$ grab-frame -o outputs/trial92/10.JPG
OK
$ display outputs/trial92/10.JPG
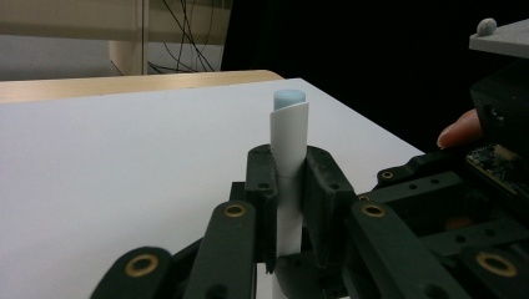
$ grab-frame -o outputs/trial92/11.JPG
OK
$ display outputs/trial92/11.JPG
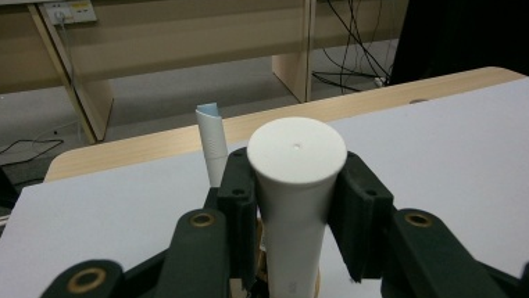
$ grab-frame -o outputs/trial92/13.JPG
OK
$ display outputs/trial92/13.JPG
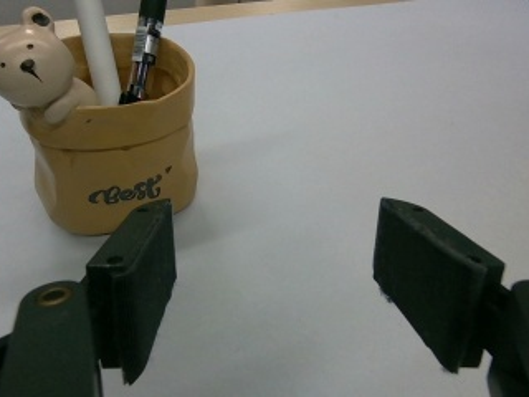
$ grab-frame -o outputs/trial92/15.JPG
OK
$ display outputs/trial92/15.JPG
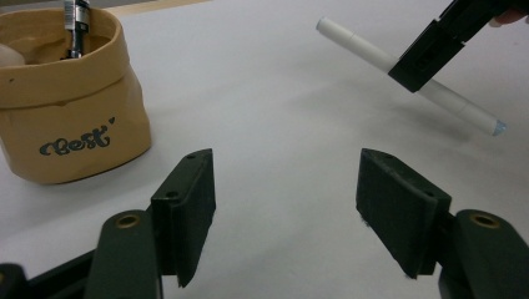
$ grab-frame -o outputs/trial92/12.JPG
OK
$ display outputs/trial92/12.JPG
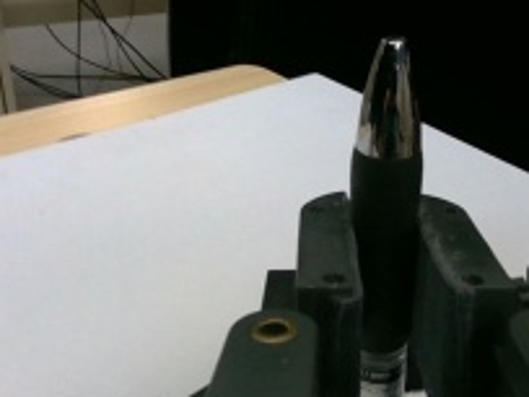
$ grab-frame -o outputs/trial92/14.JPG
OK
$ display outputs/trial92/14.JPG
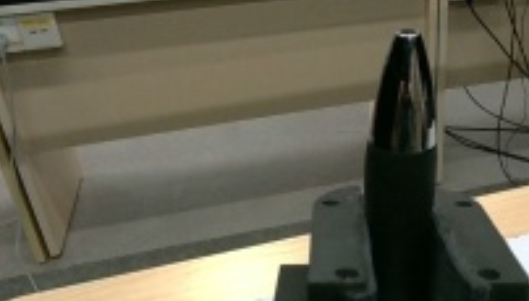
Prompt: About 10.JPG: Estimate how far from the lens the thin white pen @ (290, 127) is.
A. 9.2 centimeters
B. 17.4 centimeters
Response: A

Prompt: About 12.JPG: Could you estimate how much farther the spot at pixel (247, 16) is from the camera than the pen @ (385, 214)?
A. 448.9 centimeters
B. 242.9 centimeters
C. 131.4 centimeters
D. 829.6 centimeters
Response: C

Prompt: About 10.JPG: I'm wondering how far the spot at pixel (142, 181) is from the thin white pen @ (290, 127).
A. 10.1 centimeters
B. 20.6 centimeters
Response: B

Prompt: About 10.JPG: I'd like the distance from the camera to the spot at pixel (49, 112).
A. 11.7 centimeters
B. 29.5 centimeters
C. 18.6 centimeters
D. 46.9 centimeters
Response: B

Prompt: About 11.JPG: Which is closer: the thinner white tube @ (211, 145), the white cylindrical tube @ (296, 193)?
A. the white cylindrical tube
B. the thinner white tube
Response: A

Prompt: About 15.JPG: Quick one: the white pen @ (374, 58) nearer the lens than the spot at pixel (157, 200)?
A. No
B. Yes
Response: A

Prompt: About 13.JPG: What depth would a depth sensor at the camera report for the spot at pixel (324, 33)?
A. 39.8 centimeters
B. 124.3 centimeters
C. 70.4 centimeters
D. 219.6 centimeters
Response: A

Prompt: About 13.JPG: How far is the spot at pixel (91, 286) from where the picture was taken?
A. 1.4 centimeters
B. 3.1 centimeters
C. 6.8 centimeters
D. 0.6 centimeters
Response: C

